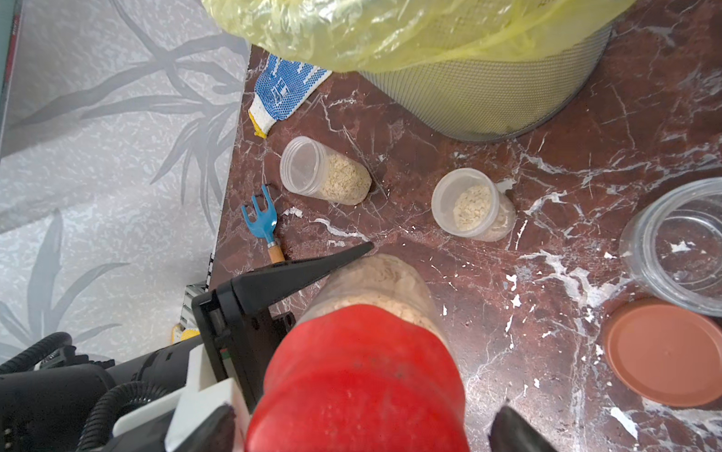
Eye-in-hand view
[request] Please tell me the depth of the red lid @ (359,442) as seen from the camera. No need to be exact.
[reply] 7 centimetres
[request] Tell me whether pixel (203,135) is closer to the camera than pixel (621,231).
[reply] No
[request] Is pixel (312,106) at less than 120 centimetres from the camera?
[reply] Yes
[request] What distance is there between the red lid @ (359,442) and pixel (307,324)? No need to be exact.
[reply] 4 centimetres
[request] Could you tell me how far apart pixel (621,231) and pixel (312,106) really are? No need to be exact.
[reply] 46 centimetres
